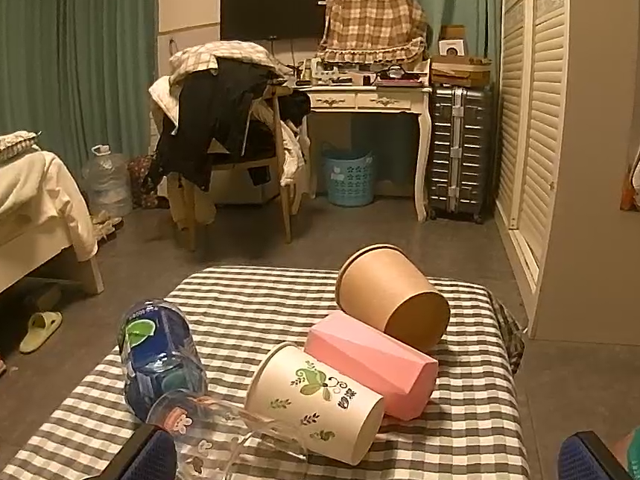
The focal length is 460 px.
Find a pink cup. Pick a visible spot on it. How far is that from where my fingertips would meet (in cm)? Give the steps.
Where the fingertips would meet: at (373, 424), depth ~ 12.9 cm
Pink cup: at (384, 364), depth ~ 32.9 cm
Ahead = object depth - fingertip depth = 32.9 - 12.9 = 20.0 cm
Right of the fingertips ~ 0.9 cm
Down from the fingertips ~ 1.1 cm
Straight-line distance = sqrt(ahead**2 + right**2 + down**2) = sqrt(20.0**2 + 0.9**2 + 1.1**2) = 20.1 cm
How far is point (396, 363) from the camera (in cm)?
32.9
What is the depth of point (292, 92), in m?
1.87
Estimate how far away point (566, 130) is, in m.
1.06
